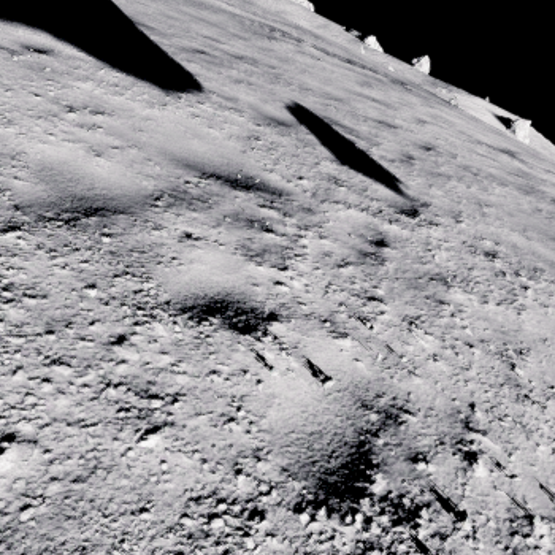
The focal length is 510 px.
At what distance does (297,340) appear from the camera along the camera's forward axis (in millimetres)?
3076

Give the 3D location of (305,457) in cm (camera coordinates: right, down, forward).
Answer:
(11, 79, 240)

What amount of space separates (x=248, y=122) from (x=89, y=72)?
6.50 feet

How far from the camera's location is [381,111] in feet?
36.5

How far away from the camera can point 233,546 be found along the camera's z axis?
1922 mm

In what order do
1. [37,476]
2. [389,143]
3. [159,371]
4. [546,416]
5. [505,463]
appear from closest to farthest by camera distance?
[37,476] → [159,371] → [505,463] → [546,416] → [389,143]

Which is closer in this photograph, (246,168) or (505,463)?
(505,463)

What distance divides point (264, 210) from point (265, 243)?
568 mm

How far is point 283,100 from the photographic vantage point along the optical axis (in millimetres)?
8042

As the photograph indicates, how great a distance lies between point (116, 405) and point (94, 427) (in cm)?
15

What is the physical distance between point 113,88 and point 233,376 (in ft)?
12.8

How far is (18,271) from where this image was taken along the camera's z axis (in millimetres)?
2456

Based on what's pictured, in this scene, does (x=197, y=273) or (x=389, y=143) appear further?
(x=389, y=143)

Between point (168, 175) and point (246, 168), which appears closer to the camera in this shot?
point (168, 175)

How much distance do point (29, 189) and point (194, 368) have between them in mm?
1622

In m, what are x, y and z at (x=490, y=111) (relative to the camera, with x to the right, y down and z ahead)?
(32.80, -26.20, 80.19)

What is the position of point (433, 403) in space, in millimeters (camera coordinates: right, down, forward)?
(901, 719, 3184)

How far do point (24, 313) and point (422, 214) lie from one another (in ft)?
16.2

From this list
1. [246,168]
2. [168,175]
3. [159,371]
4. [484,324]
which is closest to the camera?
[159,371]

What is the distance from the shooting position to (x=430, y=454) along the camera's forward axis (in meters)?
2.81

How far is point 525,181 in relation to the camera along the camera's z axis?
11.2 meters

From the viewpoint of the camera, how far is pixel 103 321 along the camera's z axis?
247 centimetres

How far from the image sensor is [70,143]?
3756mm
